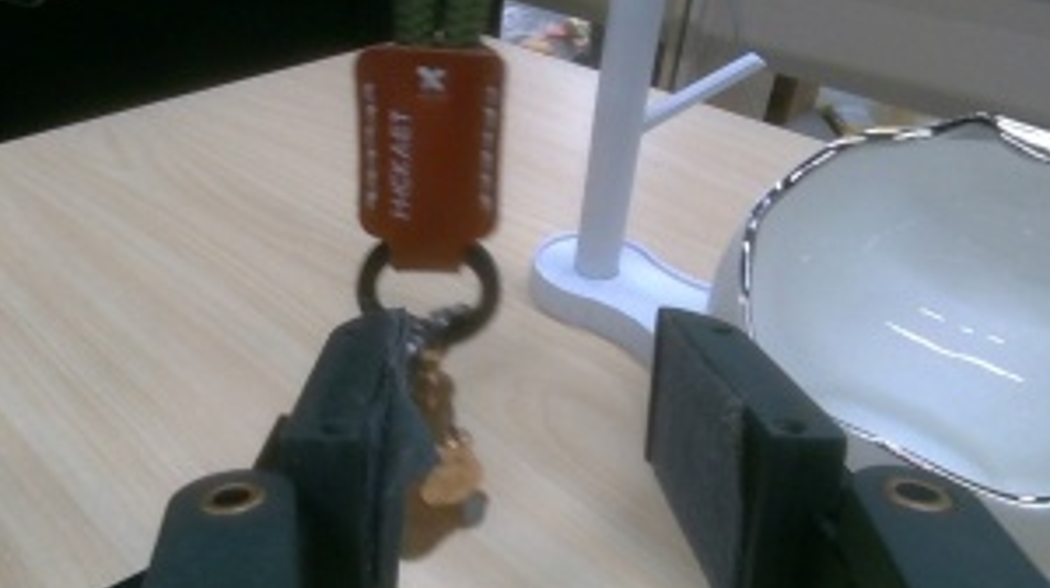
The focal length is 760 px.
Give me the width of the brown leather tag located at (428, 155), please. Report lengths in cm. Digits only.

2.4

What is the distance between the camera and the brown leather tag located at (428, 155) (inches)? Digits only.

5.0

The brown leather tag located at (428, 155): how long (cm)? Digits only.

3.7

